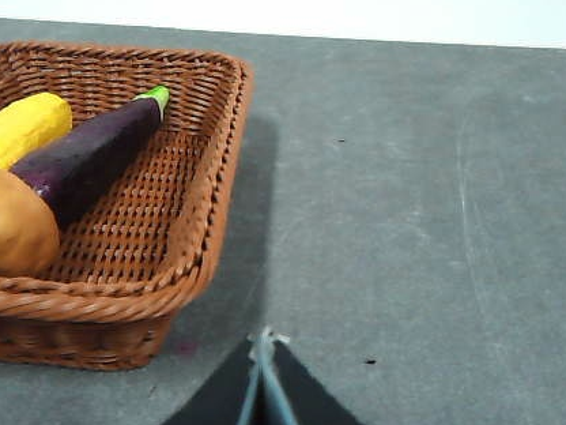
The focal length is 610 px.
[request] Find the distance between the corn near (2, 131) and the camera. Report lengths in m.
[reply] Estimated at 0.356 metres.
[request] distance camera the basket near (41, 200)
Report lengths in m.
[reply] 0.286 metres.
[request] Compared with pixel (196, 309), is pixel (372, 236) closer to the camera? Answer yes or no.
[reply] no
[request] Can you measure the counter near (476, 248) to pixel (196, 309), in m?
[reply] They're about 0.180 metres apart.
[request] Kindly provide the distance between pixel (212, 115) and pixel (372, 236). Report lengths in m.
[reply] About 0.148 metres, straight-line.
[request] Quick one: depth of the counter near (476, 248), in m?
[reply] That's 0.383 metres.
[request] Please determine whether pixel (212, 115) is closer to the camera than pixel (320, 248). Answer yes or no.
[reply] no
